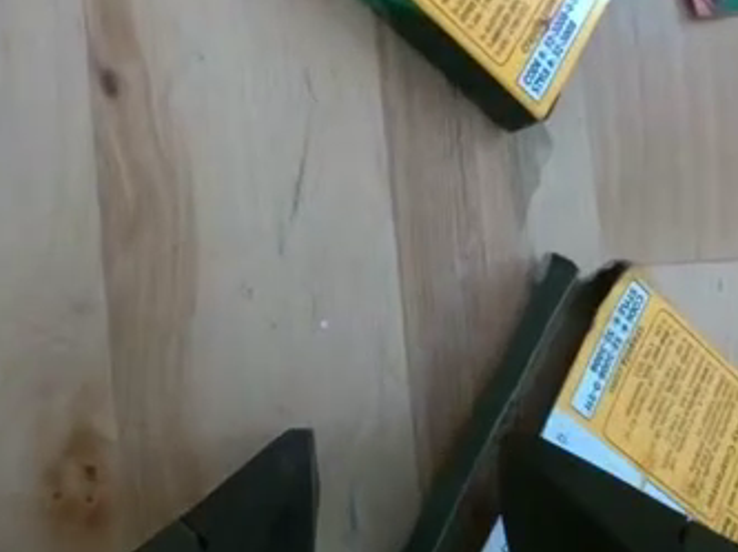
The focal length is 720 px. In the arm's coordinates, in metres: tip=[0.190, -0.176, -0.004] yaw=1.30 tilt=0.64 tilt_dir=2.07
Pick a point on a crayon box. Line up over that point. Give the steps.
Crayon box: pixel (685, 486)
Spot straight below the gripper: (377, 450)
Offset right in the image ~ 0.055 m
Offset up in the image ~ -0.008 m
Image right, in the arm's axes = (cos(yaw), sin(yaw)) = (cos(1.30), sin(1.30)) = (0.267, 0.964)
Image up, in the arm's axes = (-sin(yaw), cos(yaw)) = (-0.964, 0.267)
Move = offset right * image right + offset up * image up = 0.055 * (0.267, 0.964) + (-0.008) * (-0.964, 0.267) = (0.022, 0.051) m
New position = tip + move = (0.190, -0.176) + (0.022, 0.051) = (0.212, -0.125) m
Distance to move = sqrt(0.022**2 + 0.051**2) = 0.056 m
Lined up already (within 0.02 m)? 0.056 >= 0.02, so no
